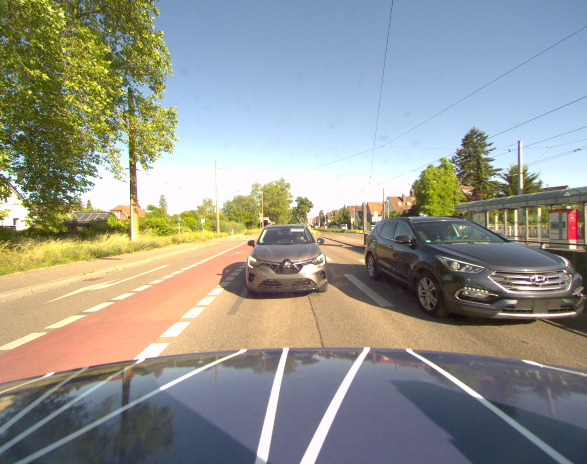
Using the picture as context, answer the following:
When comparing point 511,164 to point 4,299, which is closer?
point 4,299

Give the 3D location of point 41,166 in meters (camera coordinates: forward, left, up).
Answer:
(12.79, 14.00, 3.64)

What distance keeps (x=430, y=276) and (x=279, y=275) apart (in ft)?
8.28

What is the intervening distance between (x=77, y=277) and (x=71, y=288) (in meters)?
1.18

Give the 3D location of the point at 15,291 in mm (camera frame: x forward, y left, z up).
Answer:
(6223, 7480, -1607)

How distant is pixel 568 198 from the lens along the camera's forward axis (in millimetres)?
11509

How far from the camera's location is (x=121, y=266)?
1016 cm

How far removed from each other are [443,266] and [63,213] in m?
18.1

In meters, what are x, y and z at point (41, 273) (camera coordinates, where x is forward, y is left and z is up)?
(8.34, 9.05, -1.50)

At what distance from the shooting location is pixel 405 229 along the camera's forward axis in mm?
5236

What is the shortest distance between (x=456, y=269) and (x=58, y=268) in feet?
42.3

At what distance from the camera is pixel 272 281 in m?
4.55

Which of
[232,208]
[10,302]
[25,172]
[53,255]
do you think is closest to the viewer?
[10,302]

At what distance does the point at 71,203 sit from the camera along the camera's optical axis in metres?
12.2

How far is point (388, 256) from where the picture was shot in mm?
5517

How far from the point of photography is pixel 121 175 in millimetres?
13201

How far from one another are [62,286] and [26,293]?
81 cm

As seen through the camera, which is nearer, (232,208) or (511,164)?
(511,164)

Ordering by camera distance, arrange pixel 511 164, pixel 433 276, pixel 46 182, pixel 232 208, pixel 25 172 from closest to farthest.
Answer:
pixel 433 276
pixel 46 182
pixel 25 172
pixel 511 164
pixel 232 208

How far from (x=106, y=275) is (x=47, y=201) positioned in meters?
10.5

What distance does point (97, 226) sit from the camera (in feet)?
92.1

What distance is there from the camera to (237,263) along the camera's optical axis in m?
10.8

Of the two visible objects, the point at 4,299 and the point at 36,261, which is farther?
the point at 36,261
